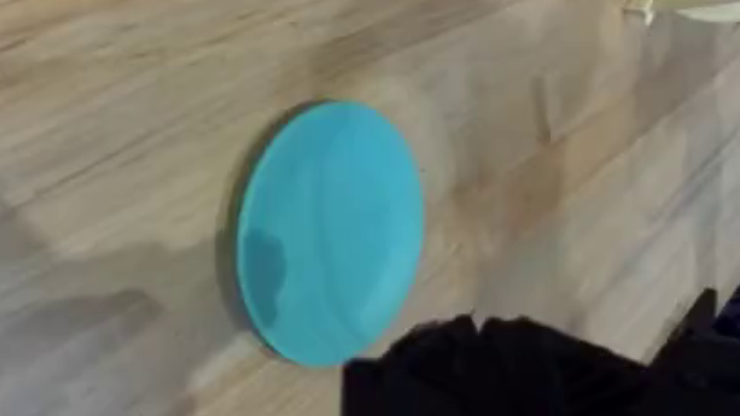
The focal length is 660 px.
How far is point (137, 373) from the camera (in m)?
0.237
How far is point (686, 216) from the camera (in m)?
0.657
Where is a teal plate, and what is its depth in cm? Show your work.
Location: (328, 238)
Edges: (329, 103), (329, 364)
Apparent size = 364 - 103 = 261 px
Real size ≈ 11.3 cm
Depth = focal length · real size / apparent size = 660 · 11.3 / 261 = 28.6 cm
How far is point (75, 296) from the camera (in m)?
0.215
